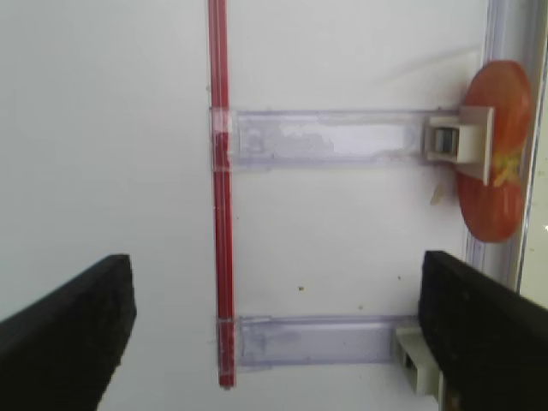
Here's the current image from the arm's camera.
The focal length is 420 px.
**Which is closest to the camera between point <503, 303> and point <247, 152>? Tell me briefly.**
That would be point <503, 303>.

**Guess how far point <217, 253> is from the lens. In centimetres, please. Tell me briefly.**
Looks like 27.6 cm.

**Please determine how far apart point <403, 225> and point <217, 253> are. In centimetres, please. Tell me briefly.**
Straight line: 12.4 cm.

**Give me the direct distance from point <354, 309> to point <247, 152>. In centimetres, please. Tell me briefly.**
I'd say 13.0 cm.

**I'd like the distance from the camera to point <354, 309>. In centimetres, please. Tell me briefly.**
The depth is 28.8 cm.

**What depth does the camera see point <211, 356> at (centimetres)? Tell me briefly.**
Point <211, 356> sits about 29.2 cm away.

